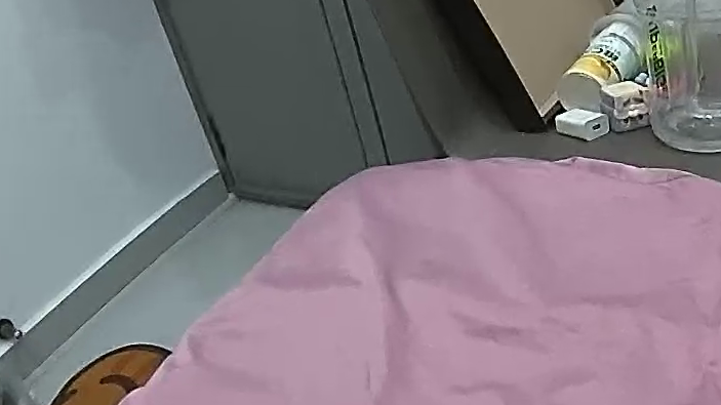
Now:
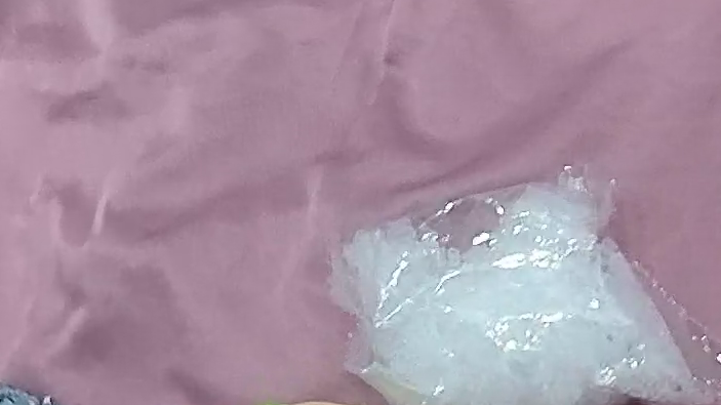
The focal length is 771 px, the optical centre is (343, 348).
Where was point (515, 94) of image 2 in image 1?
out of view
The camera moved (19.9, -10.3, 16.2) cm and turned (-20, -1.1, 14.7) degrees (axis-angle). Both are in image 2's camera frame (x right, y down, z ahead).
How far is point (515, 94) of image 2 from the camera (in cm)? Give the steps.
Match in image 1: out of view, so can't triangulate
Depth: about 20.5 cm
